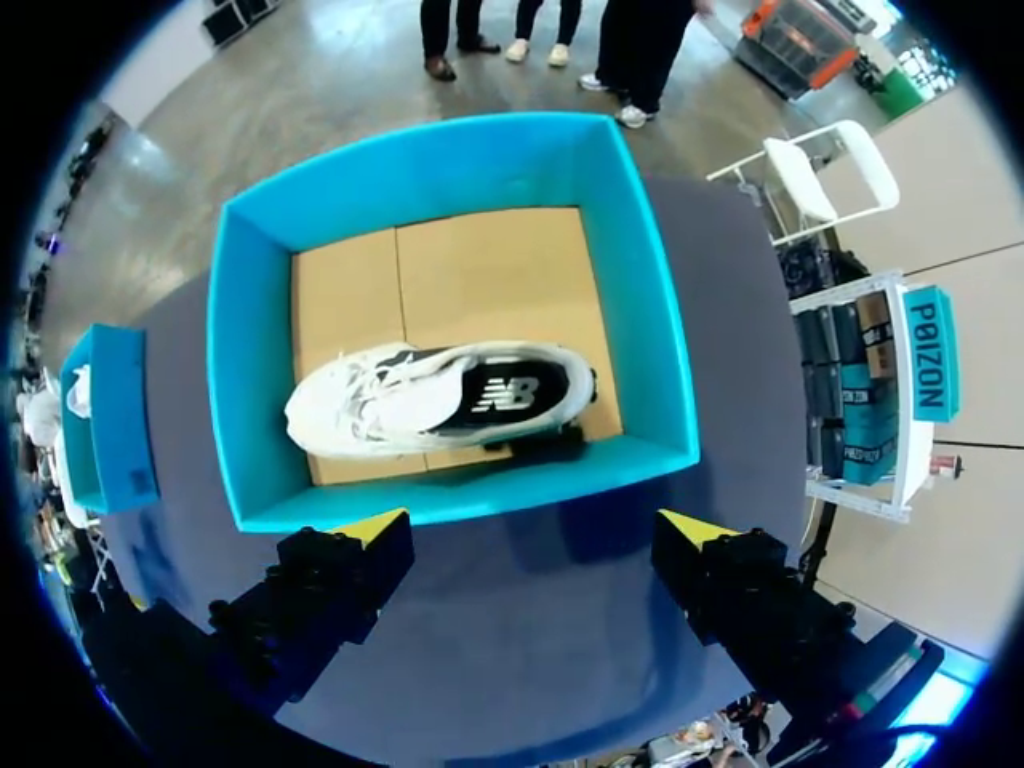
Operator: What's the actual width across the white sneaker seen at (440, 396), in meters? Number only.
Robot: 0.07
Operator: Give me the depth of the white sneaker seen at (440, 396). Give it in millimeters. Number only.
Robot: 220
